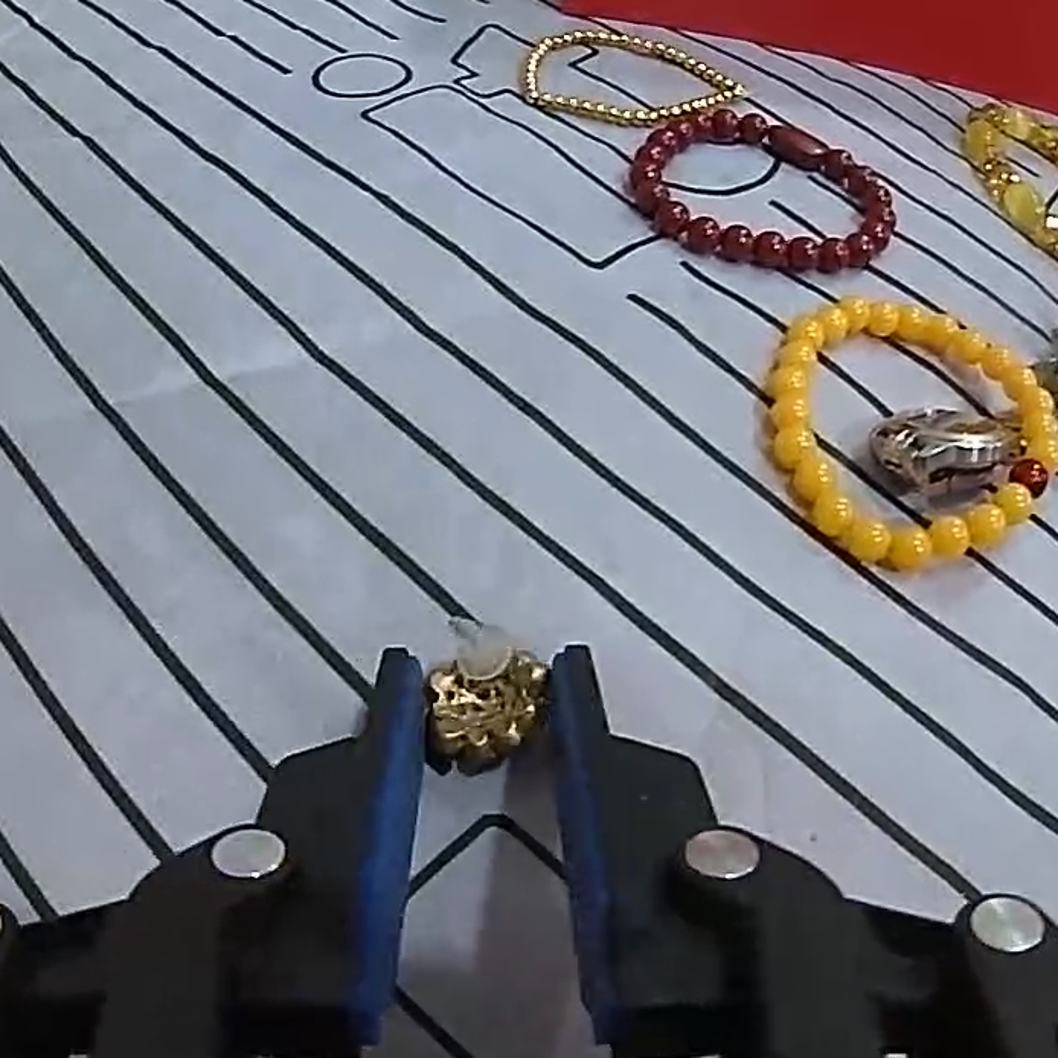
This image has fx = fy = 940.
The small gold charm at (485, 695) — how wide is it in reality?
1.7 centimetres

